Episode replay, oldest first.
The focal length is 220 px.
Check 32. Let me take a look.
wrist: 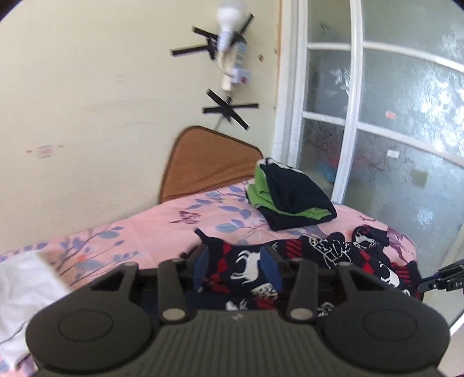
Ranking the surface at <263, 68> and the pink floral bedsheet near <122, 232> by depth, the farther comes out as the surface at <263, 68>.
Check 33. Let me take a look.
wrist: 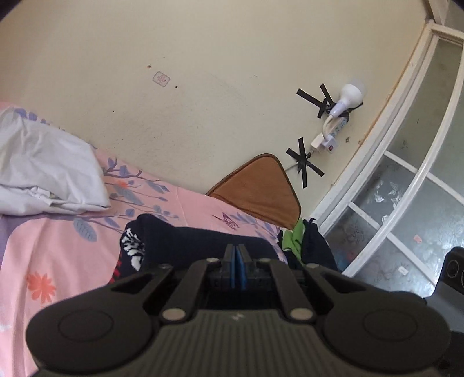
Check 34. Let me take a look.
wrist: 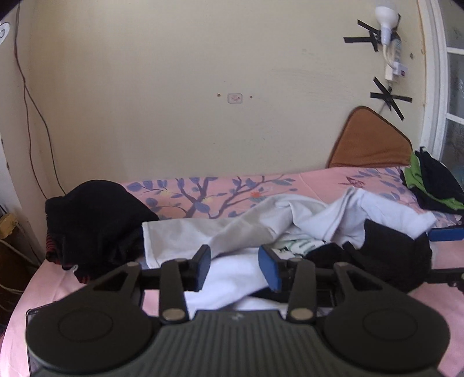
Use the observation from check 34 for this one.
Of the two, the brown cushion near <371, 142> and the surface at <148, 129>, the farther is the brown cushion near <371, 142>.
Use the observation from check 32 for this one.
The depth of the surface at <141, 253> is thirty-eight centimetres.
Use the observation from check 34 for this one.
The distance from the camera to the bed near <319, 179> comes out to fifty-three centimetres.
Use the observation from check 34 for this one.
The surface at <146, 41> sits thirty-six centimetres from the camera.
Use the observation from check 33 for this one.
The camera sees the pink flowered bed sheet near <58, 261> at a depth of sixteen centimetres.
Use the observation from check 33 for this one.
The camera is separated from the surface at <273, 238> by sixty-one centimetres.
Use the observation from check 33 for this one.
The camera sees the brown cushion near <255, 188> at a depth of sixty-three centimetres.
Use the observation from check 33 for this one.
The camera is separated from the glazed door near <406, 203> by fifty-nine centimetres.
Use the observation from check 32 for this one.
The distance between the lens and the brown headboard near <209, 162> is fifty-nine centimetres.
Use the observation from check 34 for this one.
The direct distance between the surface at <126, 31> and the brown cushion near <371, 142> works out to seventy-three centimetres.
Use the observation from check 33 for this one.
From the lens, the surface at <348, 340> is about four centimetres away.
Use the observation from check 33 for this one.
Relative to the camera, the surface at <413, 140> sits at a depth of sixty-four centimetres.
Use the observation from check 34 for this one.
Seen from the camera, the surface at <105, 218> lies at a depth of twenty-nine centimetres.
